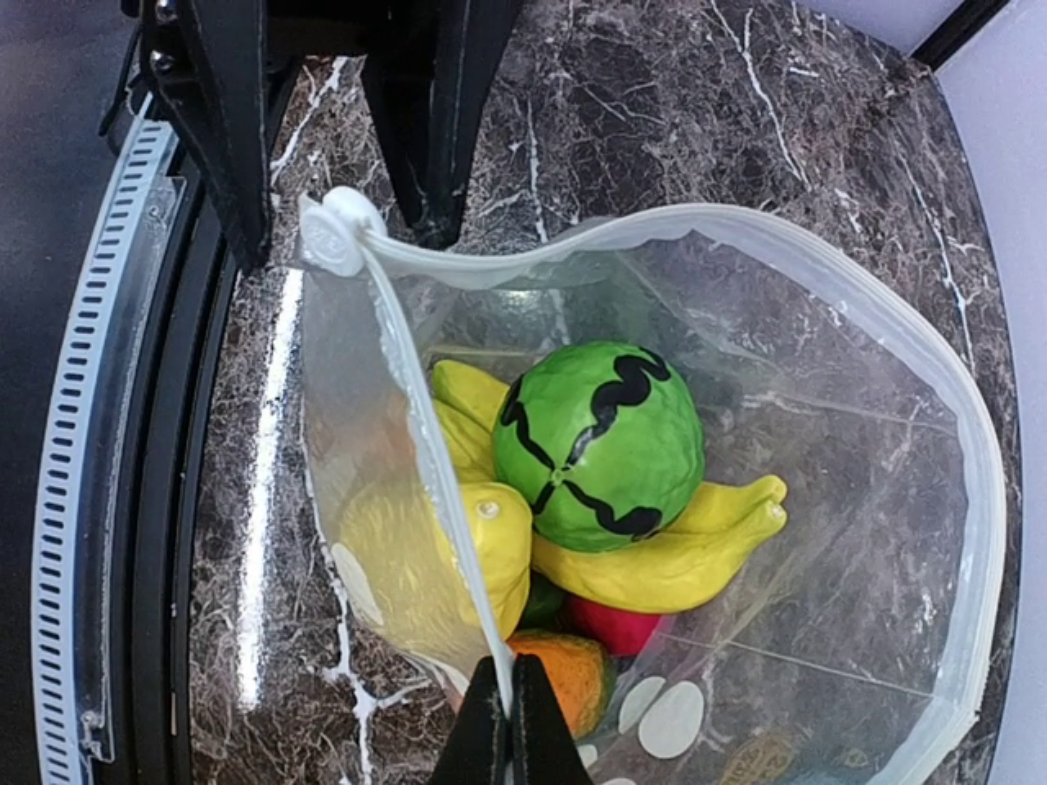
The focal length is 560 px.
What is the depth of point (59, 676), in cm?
25.7
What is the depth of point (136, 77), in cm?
33.8
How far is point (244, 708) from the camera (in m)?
0.278
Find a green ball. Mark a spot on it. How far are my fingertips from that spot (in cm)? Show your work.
Where the fingertips would meet: pixel (510, 678), depth ≈ 9.4 cm
Green ball: pixel (597, 429), depth ≈ 17.5 cm
Forward = object depth − fingertip depth = 17.5 − 9.4 = 8.1 cm
Right of the fingertips ≈ 2.8 cm
Down from the fingertips ≈ -4.1 cm
Total distance = √(forward² + right² + down²) = √(8.1² + 2.8² + (-4.1)²) = 9.5 cm
